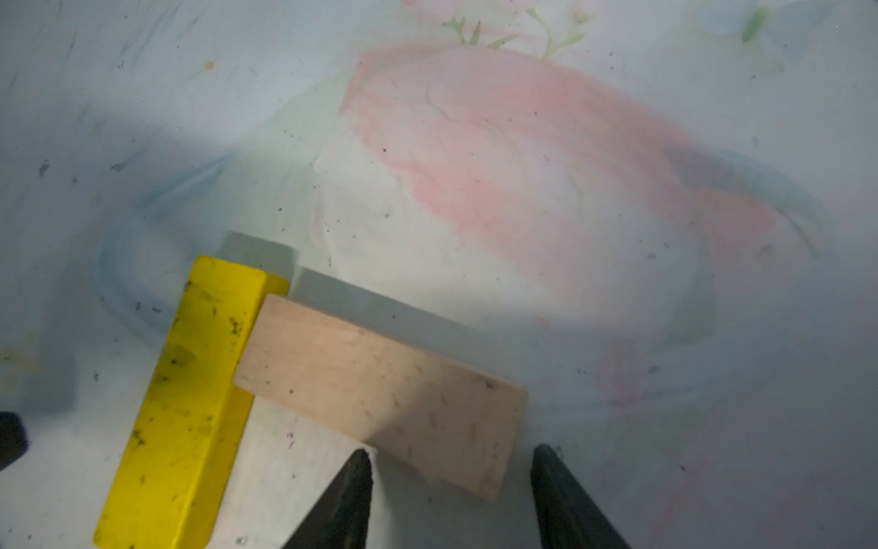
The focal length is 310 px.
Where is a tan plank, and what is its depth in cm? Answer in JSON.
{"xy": [404, 399], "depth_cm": 9.2}
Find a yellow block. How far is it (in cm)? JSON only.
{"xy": [172, 475], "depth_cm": 9.6}
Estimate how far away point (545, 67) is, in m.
0.125
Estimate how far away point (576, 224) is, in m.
0.111
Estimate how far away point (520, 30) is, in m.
0.130
